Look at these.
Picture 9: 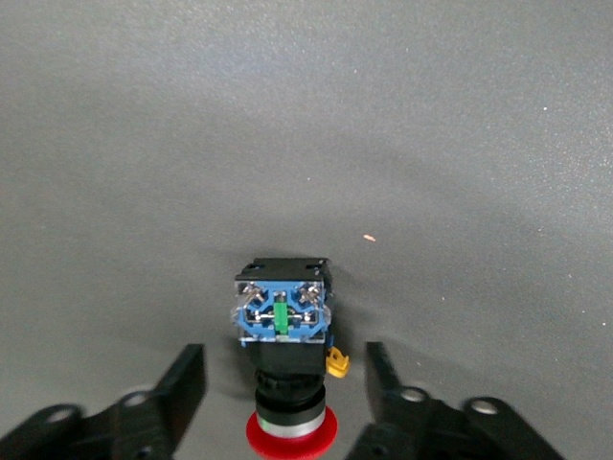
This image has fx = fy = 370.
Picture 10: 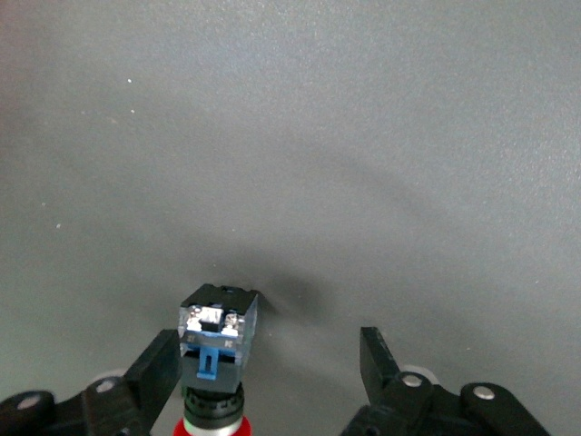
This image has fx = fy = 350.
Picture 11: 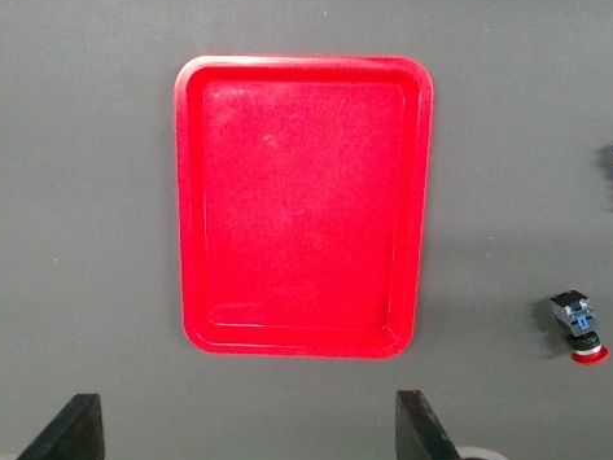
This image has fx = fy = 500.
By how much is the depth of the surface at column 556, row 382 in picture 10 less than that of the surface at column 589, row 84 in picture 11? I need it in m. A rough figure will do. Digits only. 0.36
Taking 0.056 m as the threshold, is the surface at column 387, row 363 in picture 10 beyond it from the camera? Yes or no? yes
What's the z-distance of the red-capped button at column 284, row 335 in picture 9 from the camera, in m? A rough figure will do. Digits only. 0.13
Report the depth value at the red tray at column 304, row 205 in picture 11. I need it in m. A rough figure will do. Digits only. 0.57
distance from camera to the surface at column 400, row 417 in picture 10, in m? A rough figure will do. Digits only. 0.09
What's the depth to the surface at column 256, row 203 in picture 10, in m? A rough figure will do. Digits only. 0.18
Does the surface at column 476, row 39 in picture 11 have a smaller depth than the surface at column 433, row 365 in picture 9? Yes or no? no
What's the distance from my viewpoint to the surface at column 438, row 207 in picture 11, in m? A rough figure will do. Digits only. 0.57
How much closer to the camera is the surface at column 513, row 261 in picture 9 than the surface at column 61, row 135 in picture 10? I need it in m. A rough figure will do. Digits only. 0.03
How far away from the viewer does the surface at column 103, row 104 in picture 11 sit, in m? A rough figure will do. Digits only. 0.54
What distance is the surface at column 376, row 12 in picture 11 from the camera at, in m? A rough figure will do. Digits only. 0.52
